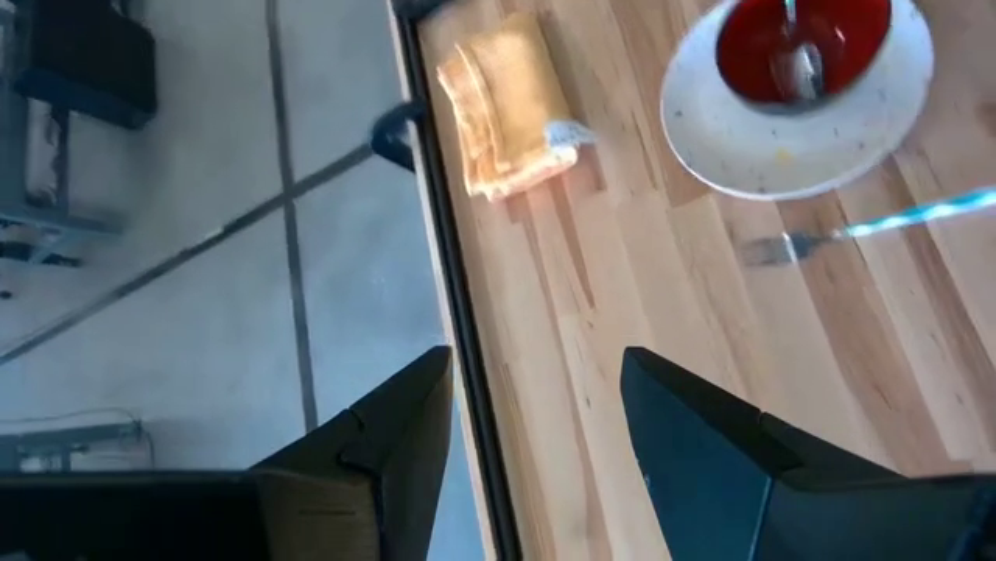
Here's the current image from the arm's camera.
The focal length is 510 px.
Query: Which image direction, right or left, takes a centred tool toward the red bowl at x=842, y=24?
Result: right
Query: Which half of the photo could you skip when looking for the part of the red bowl at x=842, y=24, left or right?
Result: left
